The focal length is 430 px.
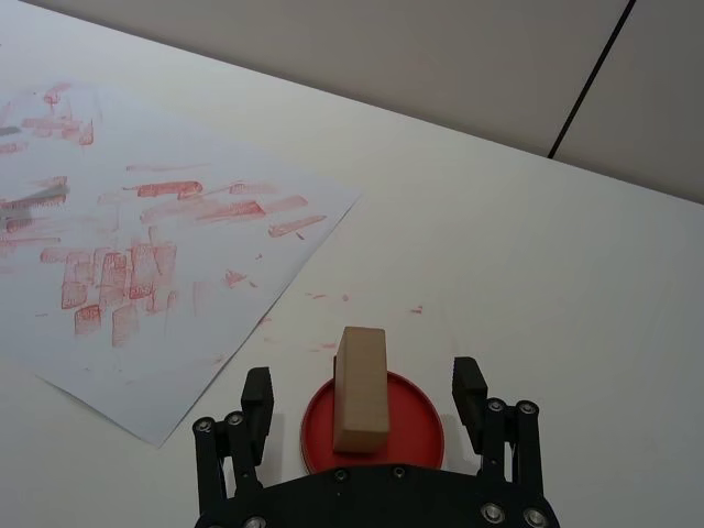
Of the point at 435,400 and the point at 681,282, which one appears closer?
the point at 435,400

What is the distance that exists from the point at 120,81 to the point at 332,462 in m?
0.383

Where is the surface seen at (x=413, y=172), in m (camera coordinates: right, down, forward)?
(0.052, -0.076, 0.358)

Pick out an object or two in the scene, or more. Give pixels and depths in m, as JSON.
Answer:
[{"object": "small tan wooden stamp block", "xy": [361, 387], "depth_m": 0.175}]

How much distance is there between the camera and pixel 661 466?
213mm

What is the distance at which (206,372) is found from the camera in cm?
21.8

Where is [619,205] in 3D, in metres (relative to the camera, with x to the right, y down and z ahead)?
(0.227, -0.050, 0.361)

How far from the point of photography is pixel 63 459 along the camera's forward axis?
7.25 inches

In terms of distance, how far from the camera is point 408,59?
389mm

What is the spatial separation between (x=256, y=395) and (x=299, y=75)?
0.369 meters

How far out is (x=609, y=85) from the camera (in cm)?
34.5

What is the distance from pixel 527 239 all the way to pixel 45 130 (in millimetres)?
377

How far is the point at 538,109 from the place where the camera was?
379 mm

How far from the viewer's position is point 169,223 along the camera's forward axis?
0.927 ft

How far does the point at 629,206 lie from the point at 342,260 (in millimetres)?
259

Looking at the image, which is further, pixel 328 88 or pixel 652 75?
pixel 328 88

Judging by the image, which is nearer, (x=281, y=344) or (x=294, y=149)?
(x=281, y=344)

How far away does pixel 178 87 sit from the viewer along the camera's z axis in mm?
398
